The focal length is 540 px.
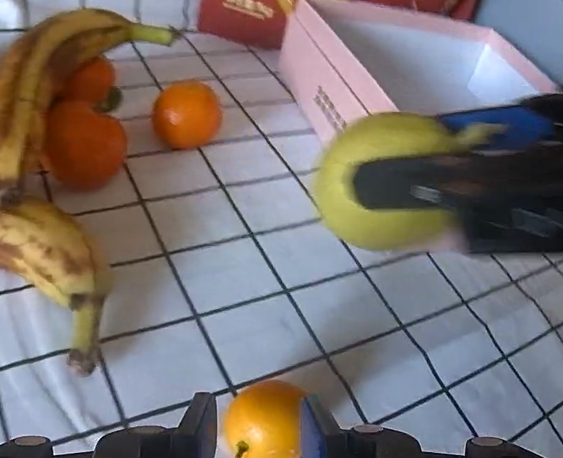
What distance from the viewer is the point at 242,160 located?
0.330 m

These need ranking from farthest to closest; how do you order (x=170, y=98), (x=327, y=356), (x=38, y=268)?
(x=170, y=98)
(x=327, y=356)
(x=38, y=268)

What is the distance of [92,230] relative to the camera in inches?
10.38

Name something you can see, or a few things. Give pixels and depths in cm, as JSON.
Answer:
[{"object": "small orange", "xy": [264, 424], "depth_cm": 18.1}]

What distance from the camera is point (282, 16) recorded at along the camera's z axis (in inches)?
16.59

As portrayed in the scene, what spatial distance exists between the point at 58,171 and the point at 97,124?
31 millimetres

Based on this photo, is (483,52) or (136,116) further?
(483,52)

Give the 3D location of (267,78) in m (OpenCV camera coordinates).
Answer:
(-0.010, -0.117, 0.411)

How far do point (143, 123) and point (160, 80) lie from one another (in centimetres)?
5.8

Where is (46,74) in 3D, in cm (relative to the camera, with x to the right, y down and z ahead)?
(-11.7, -8.0, 24.8)

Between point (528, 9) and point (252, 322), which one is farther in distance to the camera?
point (528, 9)

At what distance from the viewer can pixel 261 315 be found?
250 mm

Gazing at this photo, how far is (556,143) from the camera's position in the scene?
0.118m

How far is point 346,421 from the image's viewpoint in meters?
0.220

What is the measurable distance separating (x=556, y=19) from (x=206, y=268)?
0.402 meters

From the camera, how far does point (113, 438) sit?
92mm

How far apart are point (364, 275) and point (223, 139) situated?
128 mm

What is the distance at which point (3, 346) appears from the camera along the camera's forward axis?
0.205m
